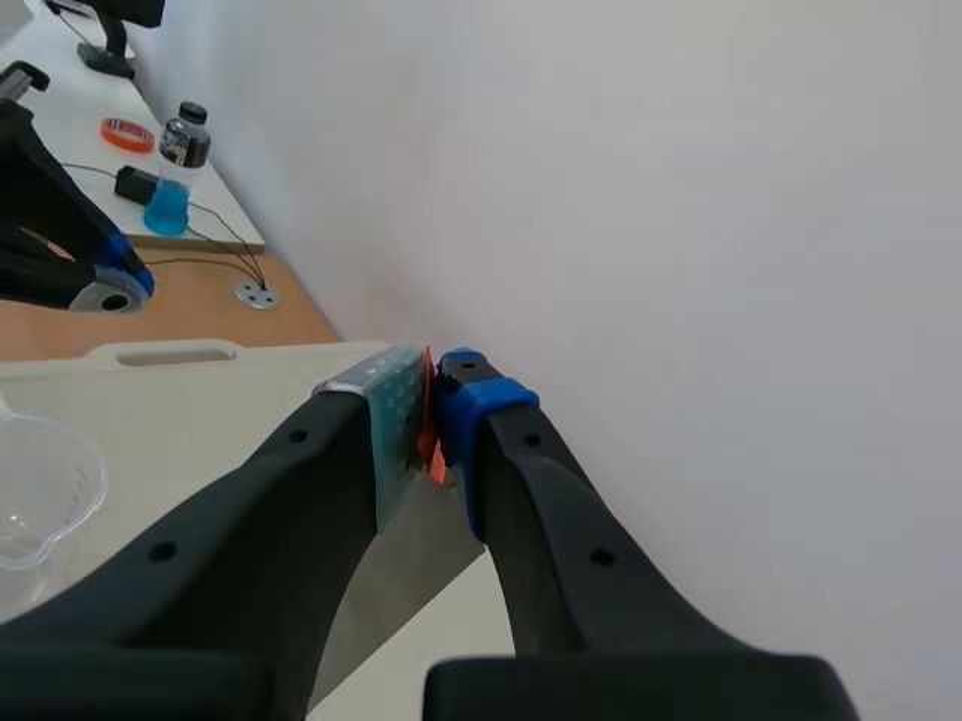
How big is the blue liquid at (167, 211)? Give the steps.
True size ~ 8.6 cm
Endpoints: (161, 232), (177, 184)
Apparent size = sqrt((177 - 161)**2 + (232 - 184)**2) = 51 px
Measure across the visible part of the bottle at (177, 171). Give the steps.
True size ~ 22.6 cm
Endpoints: (162, 235), (195, 103)
Apparent size = sqrt((195 - 162)**2 + (235 - 103)**2) = 136 px
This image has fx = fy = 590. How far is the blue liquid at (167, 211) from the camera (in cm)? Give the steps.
Depth = focal length * true size / apparent size = 590 * 8.6 / 51 = 99.5 cm
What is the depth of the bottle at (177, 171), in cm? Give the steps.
Depth = focal length * true size / apparent size = 590 * 22.6 / 136 = 98.0 cm
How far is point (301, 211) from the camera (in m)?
1.07
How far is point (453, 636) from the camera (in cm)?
44.3
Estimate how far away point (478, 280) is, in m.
0.81
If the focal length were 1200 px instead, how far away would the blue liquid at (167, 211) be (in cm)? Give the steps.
Depth = focal length * true size / apparent size = 1200 * 8.6 / 51 = 202.4 cm
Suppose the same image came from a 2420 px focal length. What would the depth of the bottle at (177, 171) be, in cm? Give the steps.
Depth = focal length * true size / apparent size = 2420 * 22.6 / 136 = 402.1 cm
